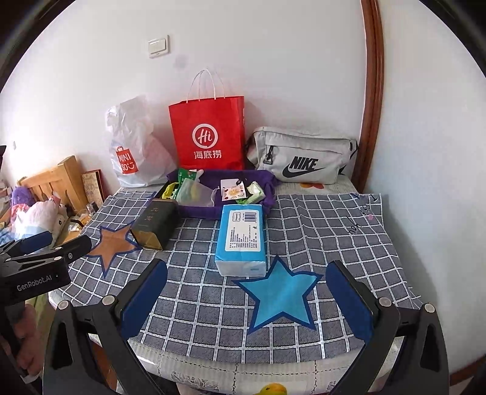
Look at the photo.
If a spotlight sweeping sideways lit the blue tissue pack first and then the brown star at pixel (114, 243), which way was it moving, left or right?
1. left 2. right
1.

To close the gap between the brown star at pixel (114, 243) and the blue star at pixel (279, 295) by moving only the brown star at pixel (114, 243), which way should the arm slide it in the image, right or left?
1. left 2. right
2.

